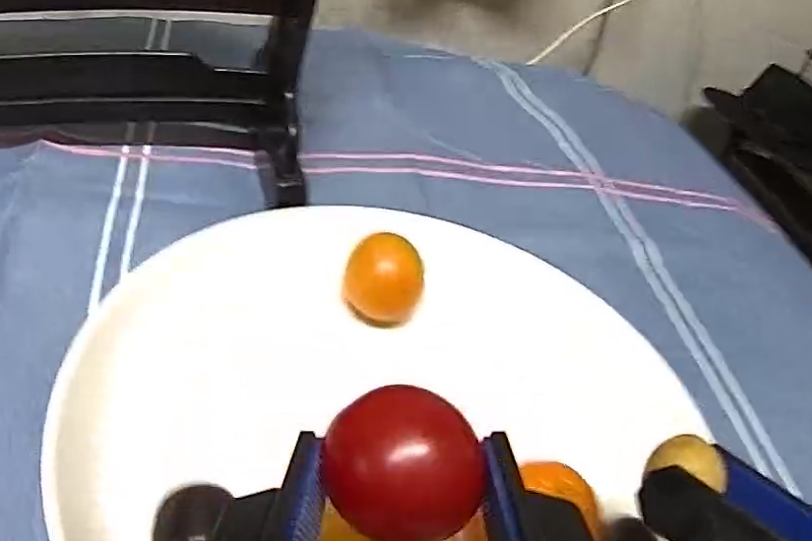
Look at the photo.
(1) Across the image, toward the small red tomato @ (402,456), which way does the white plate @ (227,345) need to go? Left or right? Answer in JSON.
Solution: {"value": "right"}
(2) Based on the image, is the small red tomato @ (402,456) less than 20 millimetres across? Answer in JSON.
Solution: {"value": false}
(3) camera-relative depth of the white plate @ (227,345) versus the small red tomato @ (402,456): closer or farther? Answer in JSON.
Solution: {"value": "farther"}
